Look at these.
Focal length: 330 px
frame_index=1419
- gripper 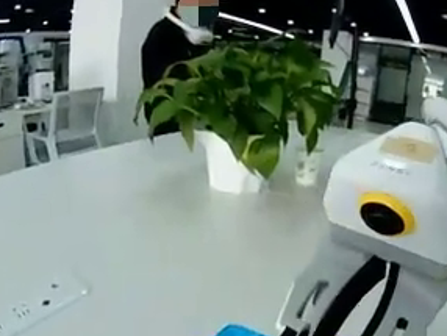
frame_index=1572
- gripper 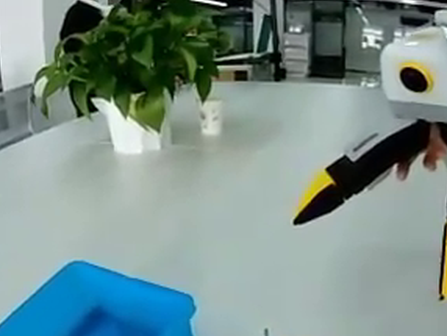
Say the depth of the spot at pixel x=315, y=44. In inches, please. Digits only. 214.2
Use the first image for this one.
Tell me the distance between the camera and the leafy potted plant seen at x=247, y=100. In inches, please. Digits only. 22.1
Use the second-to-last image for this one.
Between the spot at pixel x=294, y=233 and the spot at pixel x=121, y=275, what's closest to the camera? spot at pixel x=121, y=275
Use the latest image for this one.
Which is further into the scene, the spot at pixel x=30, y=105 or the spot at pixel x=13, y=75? spot at pixel x=13, y=75
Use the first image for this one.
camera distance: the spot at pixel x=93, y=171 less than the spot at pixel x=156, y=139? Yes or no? yes
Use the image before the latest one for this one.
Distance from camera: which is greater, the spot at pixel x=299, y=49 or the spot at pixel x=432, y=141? spot at pixel x=299, y=49
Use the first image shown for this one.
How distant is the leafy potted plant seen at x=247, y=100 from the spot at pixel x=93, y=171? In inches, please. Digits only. 18.7
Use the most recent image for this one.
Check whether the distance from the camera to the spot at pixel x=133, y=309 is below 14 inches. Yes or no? yes
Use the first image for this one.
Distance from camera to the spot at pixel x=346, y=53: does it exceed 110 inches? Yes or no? no
